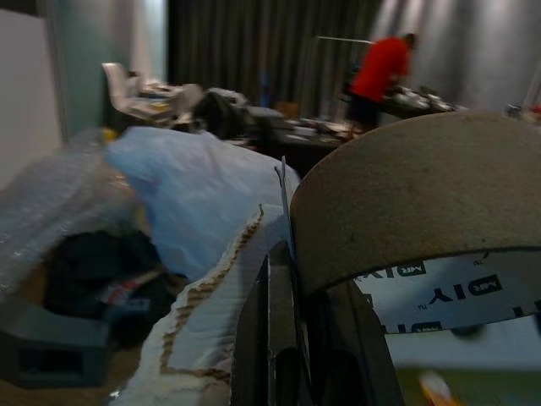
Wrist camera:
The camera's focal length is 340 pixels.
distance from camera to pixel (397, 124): 8.1cm
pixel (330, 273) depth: 7.2cm
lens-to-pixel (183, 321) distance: 10.6cm
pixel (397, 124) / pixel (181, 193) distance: 19.7cm
